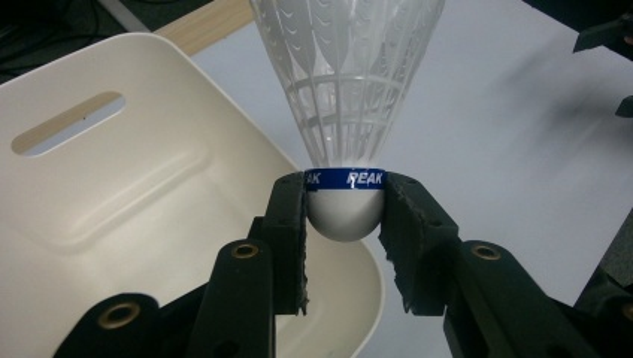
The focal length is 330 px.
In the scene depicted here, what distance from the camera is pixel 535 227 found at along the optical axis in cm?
34.6

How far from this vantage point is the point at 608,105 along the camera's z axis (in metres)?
0.423

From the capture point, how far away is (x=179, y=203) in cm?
32.7

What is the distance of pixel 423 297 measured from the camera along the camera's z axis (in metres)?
0.077

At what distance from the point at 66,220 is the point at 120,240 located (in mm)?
49

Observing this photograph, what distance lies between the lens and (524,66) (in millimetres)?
449

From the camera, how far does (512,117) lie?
41.0 centimetres

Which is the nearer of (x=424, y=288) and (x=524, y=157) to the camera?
(x=424, y=288)

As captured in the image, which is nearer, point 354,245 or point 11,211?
point 354,245

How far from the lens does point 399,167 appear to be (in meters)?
0.371

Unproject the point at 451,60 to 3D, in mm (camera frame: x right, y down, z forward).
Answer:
(188, -166, 449)

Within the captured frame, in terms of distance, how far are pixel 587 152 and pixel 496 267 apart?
1.446ft

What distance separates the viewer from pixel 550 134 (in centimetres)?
40.0

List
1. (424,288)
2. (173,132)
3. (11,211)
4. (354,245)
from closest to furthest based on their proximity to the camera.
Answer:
1. (424,288)
2. (354,245)
3. (11,211)
4. (173,132)

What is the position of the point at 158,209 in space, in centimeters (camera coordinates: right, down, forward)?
(-15.8, 3.0, 32.3)

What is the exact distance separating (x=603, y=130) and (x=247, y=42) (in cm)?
47.7

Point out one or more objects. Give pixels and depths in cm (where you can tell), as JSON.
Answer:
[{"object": "shuttlecock", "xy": [347, 112]}, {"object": "white bin", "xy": [112, 194], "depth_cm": 31.5}]

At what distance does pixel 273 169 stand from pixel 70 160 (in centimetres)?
18.0
